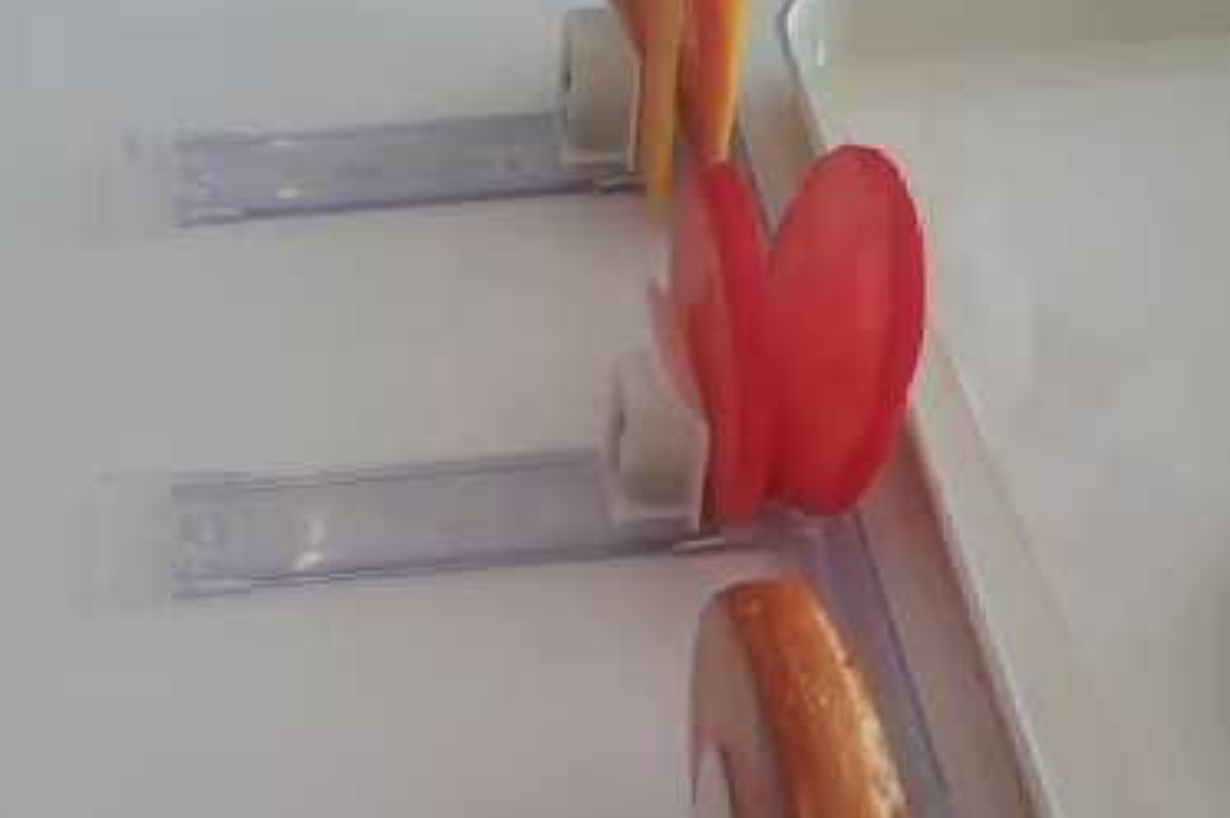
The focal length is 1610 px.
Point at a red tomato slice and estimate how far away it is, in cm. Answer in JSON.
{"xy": [852, 258], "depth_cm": 35.4}
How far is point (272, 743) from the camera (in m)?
0.368
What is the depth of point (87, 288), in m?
0.457
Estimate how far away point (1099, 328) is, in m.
0.443
